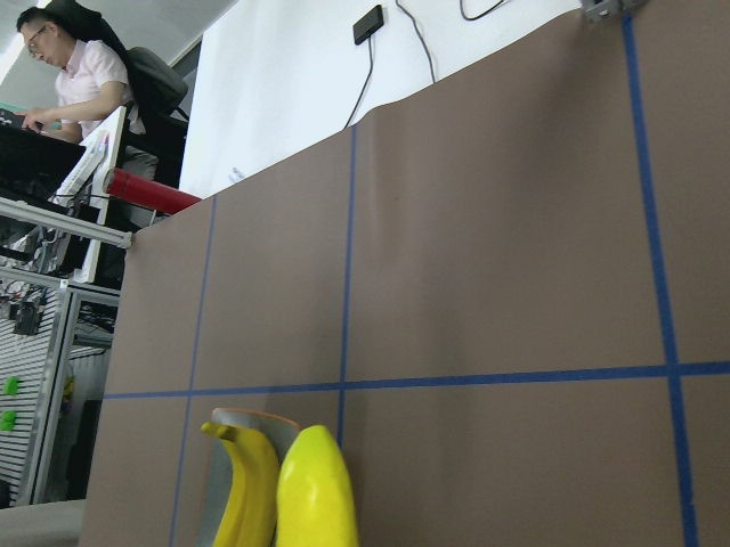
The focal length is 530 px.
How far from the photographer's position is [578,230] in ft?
1.751

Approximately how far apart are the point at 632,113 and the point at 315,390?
523 mm

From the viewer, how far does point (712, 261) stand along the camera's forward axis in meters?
0.446

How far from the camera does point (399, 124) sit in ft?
2.468

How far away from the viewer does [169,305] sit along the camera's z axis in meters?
1.120

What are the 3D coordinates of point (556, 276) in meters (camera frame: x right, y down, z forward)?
(0.196, 0.005, 0.540)

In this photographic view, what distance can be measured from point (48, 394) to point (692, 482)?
1.862m

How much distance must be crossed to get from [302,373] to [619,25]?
0.590m

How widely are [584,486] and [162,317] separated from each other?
3.011 ft

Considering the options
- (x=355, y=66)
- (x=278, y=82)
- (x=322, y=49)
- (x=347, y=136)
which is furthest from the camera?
(x=278, y=82)

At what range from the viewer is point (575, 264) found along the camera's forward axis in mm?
529

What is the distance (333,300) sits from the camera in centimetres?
76.8

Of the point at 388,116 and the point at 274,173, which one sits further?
the point at 274,173

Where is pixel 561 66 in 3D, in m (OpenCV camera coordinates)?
(0.220, -0.230, 0.589)

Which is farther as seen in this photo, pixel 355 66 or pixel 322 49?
pixel 322 49

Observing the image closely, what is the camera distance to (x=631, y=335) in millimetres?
478

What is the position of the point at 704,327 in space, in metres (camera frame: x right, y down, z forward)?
(0.284, 0.047, 0.439)

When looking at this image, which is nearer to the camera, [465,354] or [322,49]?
[465,354]

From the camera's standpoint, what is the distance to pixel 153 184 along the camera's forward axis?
4.182ft

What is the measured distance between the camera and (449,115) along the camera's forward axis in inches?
27.17

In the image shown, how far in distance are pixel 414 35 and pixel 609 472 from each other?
77.6 centimetres

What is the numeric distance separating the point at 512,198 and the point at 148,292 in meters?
0.912

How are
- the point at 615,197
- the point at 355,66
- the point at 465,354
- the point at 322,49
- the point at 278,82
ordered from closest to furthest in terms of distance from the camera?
the point at 615,197, the point at 465,354, the point at 355,66, the point at 322,49, the point at 278,82
